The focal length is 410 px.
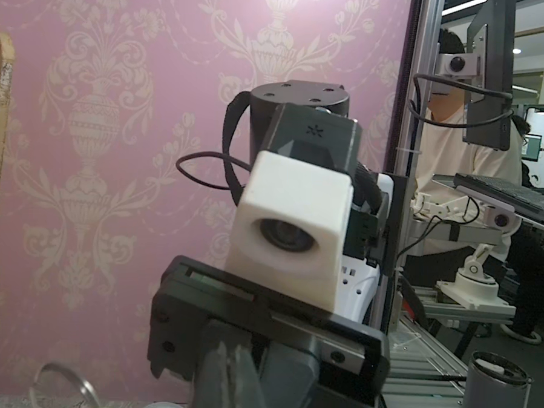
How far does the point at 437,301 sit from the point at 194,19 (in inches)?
42.07

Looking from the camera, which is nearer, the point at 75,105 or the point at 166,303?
the point at 166,303

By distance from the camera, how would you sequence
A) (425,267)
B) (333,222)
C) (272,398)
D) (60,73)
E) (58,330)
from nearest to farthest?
1. (333,222)
2. (272,398)
3. (60,73)
4. (58,330)
5. (425,267)

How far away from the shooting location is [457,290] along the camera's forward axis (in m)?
1.321

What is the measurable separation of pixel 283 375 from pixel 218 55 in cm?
57.9

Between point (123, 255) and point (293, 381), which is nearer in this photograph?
point (293, 381)

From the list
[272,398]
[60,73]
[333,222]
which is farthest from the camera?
[60,73]

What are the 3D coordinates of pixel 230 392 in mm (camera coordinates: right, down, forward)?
(-9, 33, 84)

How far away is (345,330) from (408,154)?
0.604m

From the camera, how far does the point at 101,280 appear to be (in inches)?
26.83

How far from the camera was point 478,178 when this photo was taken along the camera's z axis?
0.686 metres

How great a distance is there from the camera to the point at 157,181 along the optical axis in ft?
2.208

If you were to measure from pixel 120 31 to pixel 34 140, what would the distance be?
0.699ft

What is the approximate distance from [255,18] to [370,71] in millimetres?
227

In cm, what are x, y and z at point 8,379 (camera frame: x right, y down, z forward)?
(-43.3, 26.4, 67.2)

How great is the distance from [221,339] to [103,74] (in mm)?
566

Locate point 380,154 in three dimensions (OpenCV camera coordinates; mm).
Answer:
(196, -90, 772)

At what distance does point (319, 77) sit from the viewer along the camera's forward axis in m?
0.712

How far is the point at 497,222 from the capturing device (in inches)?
32.65

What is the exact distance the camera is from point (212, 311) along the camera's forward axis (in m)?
0.175

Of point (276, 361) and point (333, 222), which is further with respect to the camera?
point (276, 361)

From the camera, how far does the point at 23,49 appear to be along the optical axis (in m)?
0.573

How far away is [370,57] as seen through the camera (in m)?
0.728
